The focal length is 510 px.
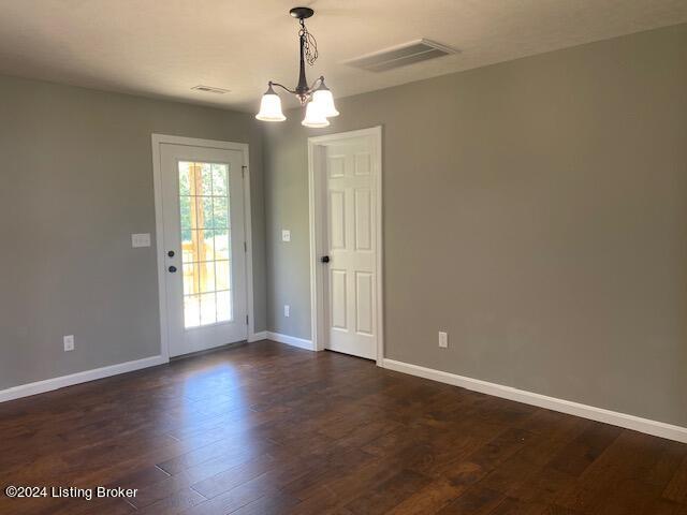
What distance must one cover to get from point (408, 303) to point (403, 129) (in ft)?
4.91

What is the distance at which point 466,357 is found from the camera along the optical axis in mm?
4086

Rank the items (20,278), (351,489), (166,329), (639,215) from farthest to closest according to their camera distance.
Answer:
(166,329) → (20,278) → (639,215) → (351,489)

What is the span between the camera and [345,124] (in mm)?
4777

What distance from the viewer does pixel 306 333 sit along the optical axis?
5363mm

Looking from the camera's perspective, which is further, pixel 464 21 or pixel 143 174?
pixel 143 174

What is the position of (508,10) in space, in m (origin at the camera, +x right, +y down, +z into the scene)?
(0.89, -1.34, 2.76)

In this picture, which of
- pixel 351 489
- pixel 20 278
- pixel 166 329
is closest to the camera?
pixel 351 489

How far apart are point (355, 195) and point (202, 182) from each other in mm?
1566

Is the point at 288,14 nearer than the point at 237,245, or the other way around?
the point at 288,14

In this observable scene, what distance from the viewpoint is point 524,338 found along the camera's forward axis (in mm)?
3750

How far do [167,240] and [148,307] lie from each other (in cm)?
65

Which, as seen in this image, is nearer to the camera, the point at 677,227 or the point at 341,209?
the point at 677,227

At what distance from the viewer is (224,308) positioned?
5.42 m

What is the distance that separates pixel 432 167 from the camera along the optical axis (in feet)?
13.7

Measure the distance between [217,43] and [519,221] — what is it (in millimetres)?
2389

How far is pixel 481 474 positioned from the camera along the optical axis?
9.02 feet

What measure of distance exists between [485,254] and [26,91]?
3.78m

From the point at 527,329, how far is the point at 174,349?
329 centimetres

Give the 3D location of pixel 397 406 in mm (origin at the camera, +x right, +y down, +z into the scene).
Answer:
(398, 1091, 3742)

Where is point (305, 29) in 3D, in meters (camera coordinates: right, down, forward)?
(-0.22, -1.33, 2.97)

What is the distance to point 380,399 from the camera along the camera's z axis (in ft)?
12.7

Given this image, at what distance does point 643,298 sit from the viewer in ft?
10.5
